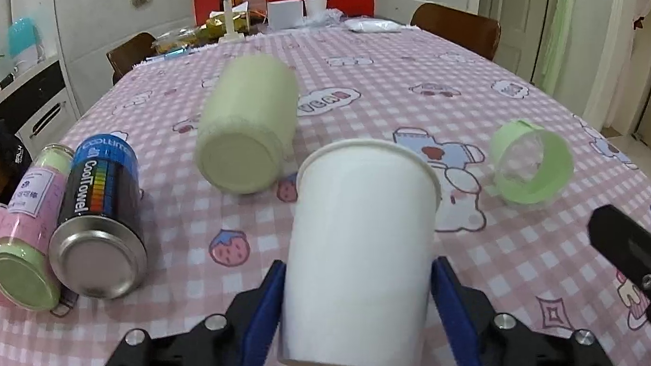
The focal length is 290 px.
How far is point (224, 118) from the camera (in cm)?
16.0
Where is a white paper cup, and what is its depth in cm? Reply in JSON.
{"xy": [359, 259], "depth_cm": 9.5}
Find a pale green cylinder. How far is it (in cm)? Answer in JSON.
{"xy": [246, 129], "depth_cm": 16.2}
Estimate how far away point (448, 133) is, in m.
0.279
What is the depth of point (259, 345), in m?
0.075
